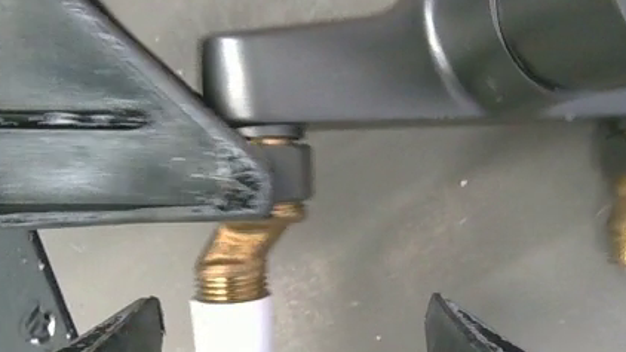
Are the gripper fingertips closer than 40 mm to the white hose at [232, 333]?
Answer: Yes.
